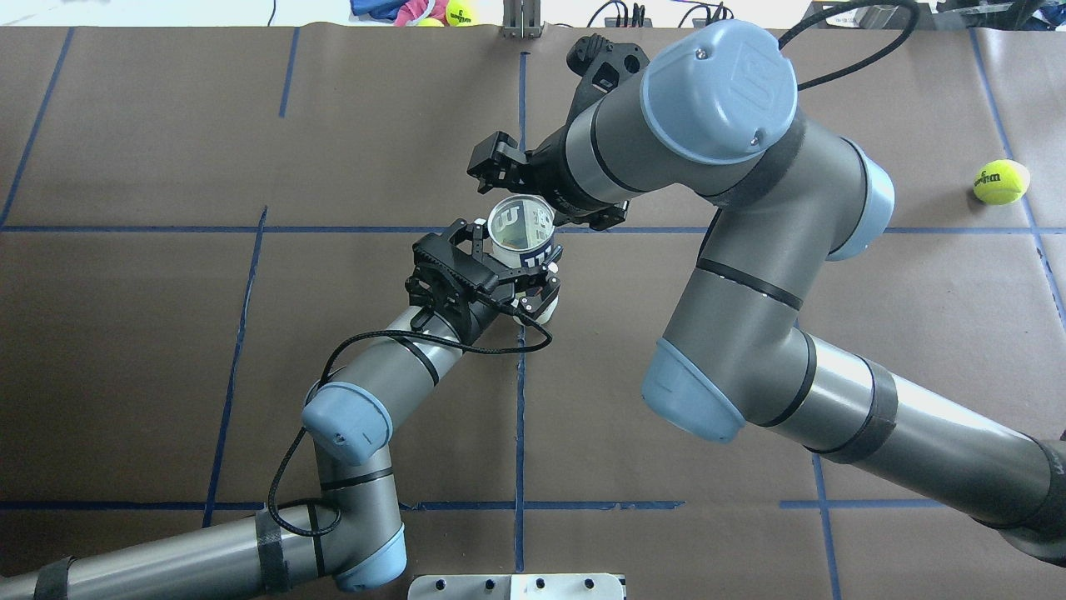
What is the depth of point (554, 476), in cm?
76.8
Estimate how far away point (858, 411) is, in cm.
39.2
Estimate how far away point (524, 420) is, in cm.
79.4
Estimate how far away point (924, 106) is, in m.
0.984
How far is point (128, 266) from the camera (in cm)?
86.5
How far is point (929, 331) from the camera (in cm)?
84.2
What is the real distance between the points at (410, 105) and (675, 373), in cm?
76.3
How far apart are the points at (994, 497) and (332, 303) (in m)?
0.776
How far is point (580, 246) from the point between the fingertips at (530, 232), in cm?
20.7
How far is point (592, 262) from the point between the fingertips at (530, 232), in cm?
20.8
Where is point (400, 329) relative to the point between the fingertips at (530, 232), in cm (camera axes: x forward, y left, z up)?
-13.7, 12.3, -10.9
